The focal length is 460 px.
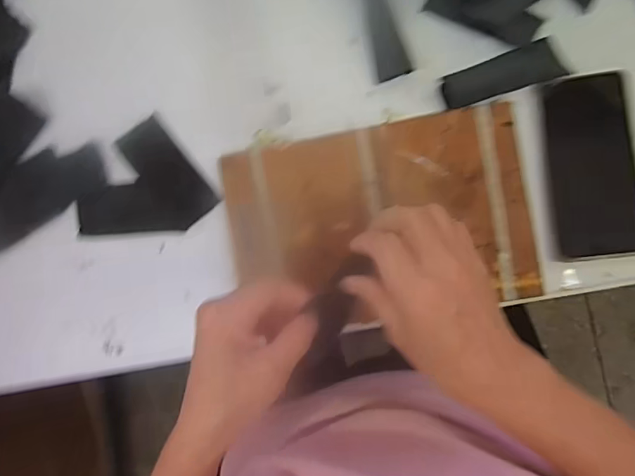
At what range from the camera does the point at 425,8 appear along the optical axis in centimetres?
43.9

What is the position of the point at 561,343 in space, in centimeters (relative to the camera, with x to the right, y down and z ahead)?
(59.4, 25.9, 117.7)

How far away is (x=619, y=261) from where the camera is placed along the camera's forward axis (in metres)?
0.43

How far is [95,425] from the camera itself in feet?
3.46

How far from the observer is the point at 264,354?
27.0 cm

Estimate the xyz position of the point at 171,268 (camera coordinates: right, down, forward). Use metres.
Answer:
(-0.149, 0.031, 0.455)

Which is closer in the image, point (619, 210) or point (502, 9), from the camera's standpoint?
point (502, 9)

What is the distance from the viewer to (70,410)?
39.43 inches

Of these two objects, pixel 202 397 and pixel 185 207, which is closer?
pixel 202 397

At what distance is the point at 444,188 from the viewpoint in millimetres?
429

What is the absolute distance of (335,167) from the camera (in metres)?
0.43

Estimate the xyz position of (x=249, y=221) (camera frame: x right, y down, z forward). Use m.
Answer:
(-0.067, -0.016, 0.439)

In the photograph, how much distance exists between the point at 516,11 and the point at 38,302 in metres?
0.54

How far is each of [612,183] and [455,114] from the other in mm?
213

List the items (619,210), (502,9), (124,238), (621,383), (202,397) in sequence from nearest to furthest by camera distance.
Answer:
(202,397) < (502,9) < (124,238) < (619,210) < (621,383)

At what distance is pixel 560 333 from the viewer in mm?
1176

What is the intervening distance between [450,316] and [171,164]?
12.44 inches

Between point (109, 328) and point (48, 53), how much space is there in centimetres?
29.8

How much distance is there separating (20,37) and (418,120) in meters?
0.43

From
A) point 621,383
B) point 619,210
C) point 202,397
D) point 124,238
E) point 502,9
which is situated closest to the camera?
point 202,397

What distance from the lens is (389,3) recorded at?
0.44 meters

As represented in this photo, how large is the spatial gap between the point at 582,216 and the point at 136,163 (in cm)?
48.3

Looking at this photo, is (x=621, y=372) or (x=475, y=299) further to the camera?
(x=621, y=372)
